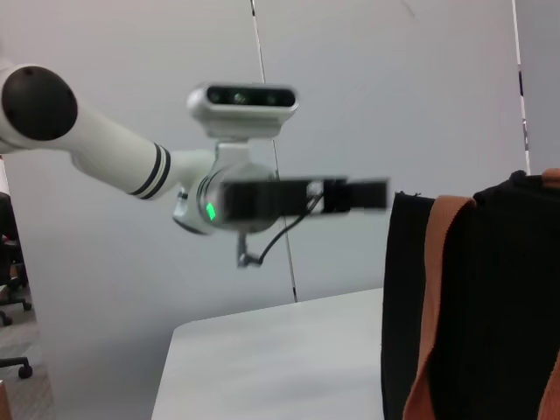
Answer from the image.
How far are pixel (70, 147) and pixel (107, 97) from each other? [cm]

35.3 cm

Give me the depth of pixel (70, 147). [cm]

47.3 cm

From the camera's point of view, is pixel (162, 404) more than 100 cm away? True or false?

False

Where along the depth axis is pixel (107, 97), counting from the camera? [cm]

79.8 cm

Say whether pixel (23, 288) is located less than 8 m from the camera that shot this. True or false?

True

